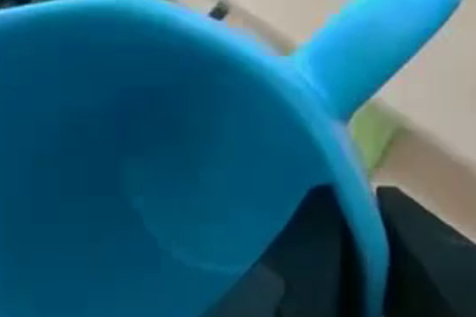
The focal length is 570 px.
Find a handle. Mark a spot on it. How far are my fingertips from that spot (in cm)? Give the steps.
Where the fingertips would meet: pixel (368, 217), depth ~ 10.9 cm
Handle: pixel (375, 34), depth ~ 10.7 cm
Ahead = object depth - fingertip depth = 10.7 - 10.9 = -0.2 cm
Right of the fingertips ~ 0.1 cm
Down from the fingertips ~ -3.5 cm
Straight-line distance = sqrt(ahead**2 + right**2 + down**2) = sqrt((-0.2)**2 + 0.1**2 + (-3.5)**2) = 3.5 cm
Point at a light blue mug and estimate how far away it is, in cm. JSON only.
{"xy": [91, 153], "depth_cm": 13.5}
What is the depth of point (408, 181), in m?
0.36
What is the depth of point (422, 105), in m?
0.22
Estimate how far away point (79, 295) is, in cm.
13.1
